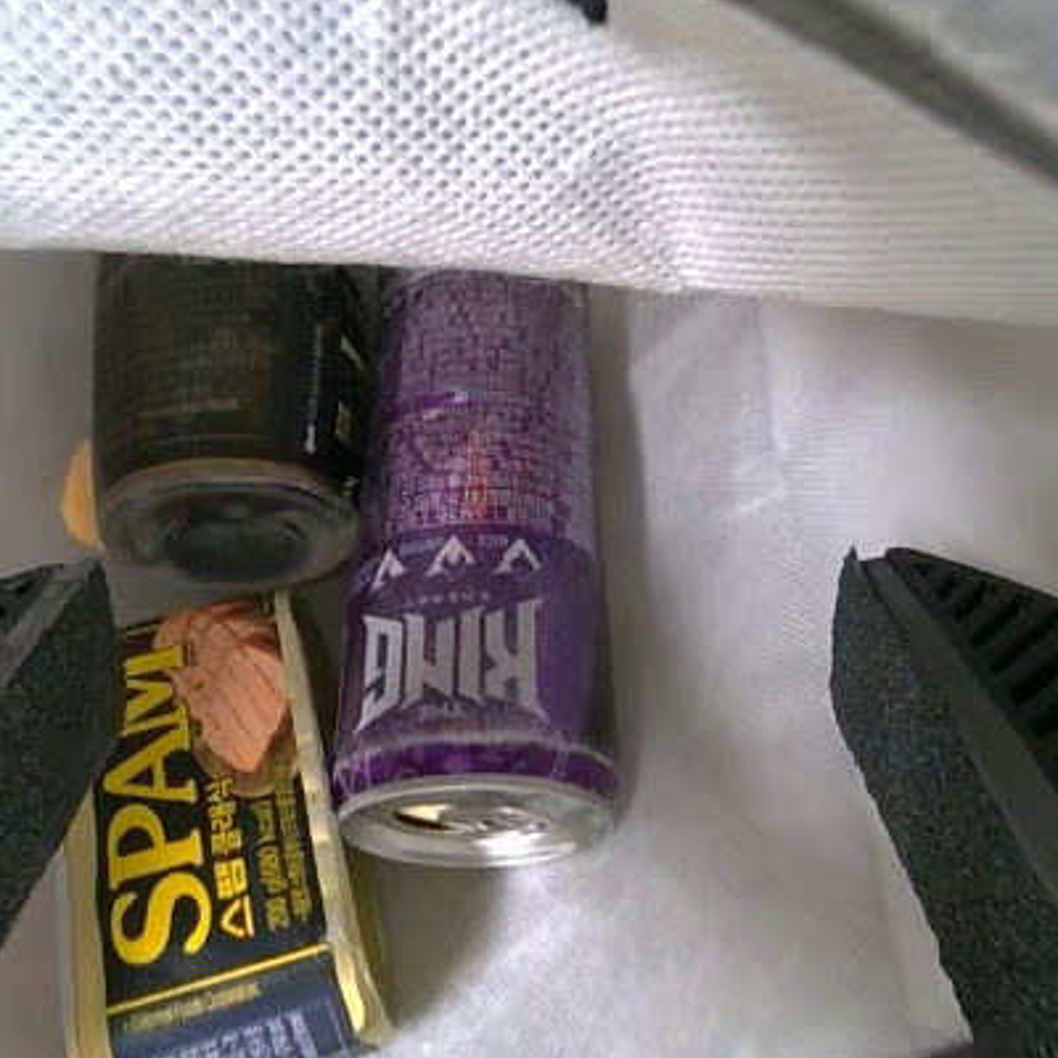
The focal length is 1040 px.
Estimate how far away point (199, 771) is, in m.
0.199
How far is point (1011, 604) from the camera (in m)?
0.098
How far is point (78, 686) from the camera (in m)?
0.105
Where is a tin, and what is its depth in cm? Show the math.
Position in the image: (218, 935)
Endpoints: (67, 891), (337, 839)
Size in the image = √((337 − 67)² + (891 − 839)²) = 275 px
Actual size ≈ 5.0 cm
Depth = focal length × actual size / size in the image = 1040 × 5.0 / 275 = 18.9 cm
